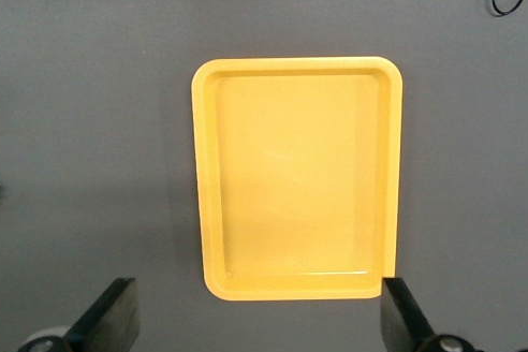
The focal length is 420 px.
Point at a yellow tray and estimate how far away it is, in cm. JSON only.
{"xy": [298, 134], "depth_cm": 55.9}
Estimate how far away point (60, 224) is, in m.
0.593
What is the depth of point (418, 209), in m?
0.581
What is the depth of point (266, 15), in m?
0.529
